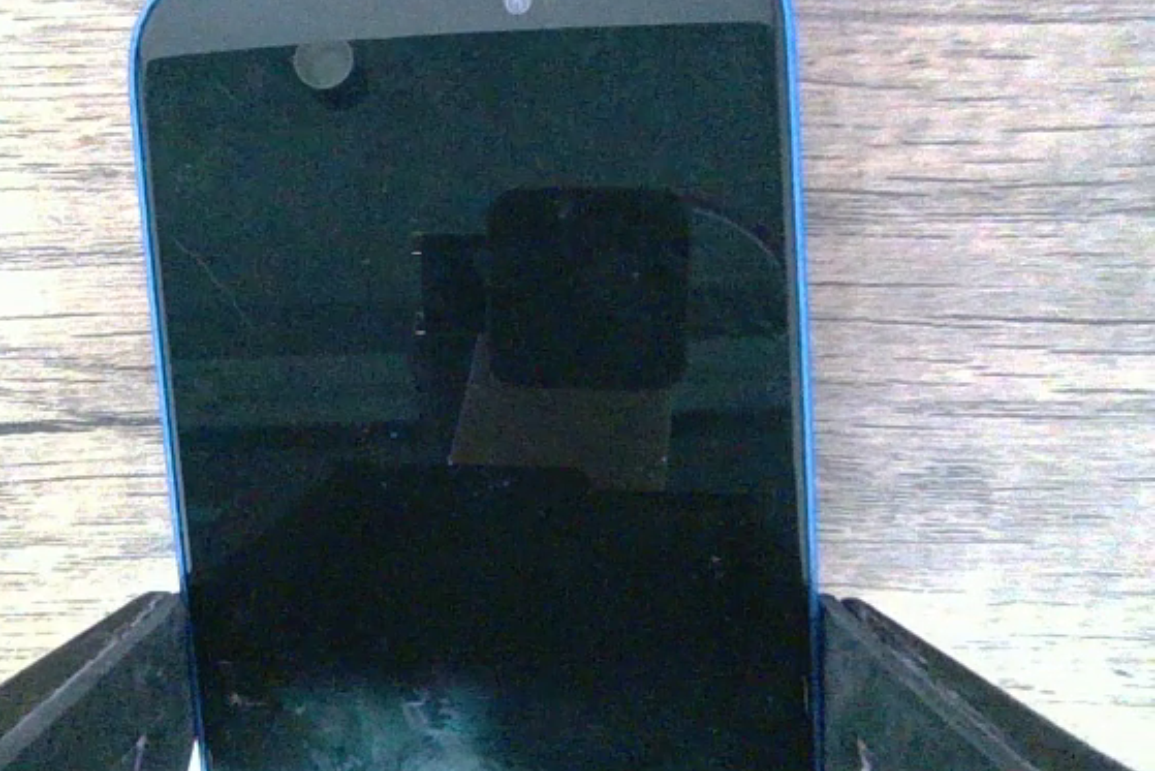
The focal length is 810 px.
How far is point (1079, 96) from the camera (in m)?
0.098
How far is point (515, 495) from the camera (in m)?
0.088
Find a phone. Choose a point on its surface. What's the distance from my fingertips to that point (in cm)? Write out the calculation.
Where the fingertips would meet: at (502, 646), depth ≈ 9.5 cm
Phone: at (474, 178), depth ≈ 8.6 cm
Ahead = object depth - fingertip depth = 8.6 - 9.5 = -0.9 cm
Right of the fingertips ≈ -0.3 cm
Down from the fingertips ≈ -5.3 cm
Straight-line distance = sqrt(ahead^2 + right^2 + down^2) = sqrt((-0.9)^2 + (-0.3)^2 + (-5.3)^2) = 5.4 cm
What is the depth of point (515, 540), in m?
0.088
